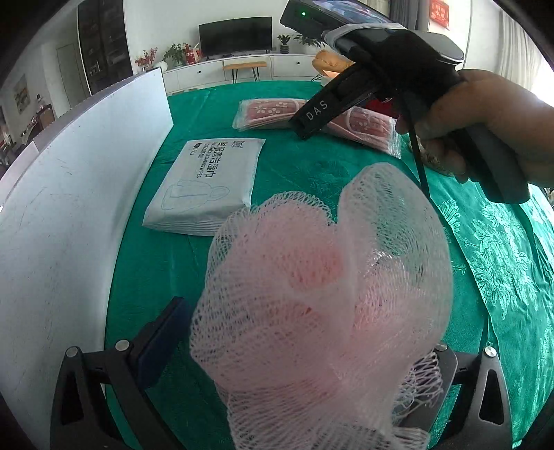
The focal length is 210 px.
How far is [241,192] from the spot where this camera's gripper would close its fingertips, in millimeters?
69

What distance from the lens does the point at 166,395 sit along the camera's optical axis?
77mm

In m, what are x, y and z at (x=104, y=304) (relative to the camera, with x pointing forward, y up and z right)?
(0.101, -0.044, -0.117)

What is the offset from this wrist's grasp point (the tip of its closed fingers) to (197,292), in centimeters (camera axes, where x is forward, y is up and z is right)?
(-1.5, 0.3, -4.8)

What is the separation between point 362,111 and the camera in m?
0.205

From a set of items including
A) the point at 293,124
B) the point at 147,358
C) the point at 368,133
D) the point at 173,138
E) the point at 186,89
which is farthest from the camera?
the point at 186,89

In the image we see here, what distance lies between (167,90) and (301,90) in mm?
2676

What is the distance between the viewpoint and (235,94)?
0.331 meters

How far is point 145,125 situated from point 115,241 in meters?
0.134

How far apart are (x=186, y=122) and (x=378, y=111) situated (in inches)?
11.06

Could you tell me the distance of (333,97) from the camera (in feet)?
0.400

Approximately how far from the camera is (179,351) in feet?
0.306

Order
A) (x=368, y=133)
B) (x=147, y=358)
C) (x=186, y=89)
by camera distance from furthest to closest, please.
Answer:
(x=186, y=89)
(x=368, y=133)
(x=147, y=358)

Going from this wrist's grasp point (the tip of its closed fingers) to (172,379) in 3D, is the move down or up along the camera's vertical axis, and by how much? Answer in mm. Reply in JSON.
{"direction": "down", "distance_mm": 39}

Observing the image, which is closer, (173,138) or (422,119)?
(422,119)

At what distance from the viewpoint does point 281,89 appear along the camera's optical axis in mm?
346

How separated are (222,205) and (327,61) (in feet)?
7.178

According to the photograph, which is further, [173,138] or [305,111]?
[173,138]

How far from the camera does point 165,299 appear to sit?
0.367 ft

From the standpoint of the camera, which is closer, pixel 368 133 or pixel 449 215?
pixel 449 215

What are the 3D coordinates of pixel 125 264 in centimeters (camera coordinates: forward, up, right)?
(12.5, -1.9, -11.2)

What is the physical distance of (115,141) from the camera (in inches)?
4.77

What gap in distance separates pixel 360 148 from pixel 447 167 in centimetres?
10.8

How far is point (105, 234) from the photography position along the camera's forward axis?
0.115m

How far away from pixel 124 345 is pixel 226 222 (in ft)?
0.300

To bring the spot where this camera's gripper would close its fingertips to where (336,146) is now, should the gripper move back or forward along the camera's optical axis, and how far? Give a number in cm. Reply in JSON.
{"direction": "forward", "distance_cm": 8.0}

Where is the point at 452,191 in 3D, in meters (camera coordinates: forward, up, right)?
(0.177, 0.052, 0.193)
